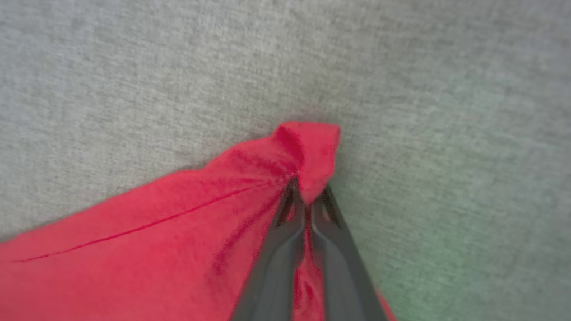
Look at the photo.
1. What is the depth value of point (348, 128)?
3.2 in
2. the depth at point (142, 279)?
4.1 in
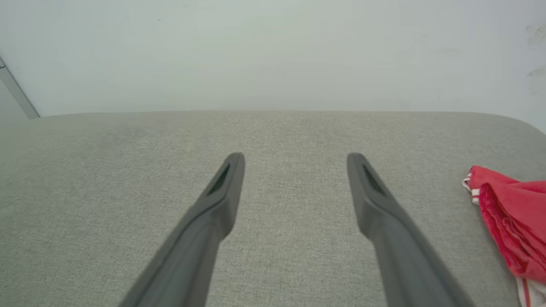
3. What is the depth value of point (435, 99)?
23.1 in
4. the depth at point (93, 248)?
11.0 in
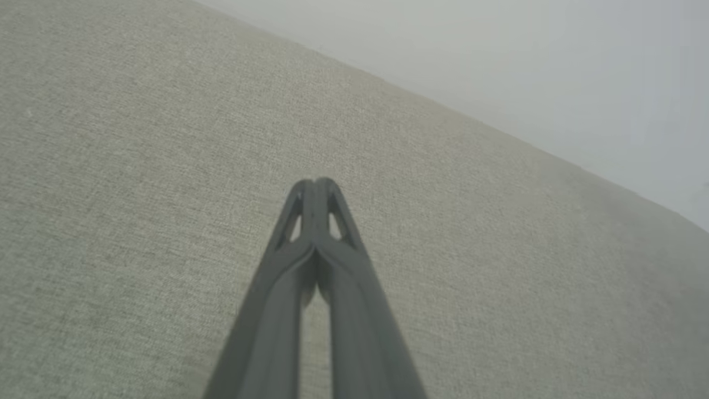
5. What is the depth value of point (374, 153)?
12.7 in
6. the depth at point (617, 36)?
22.6 in
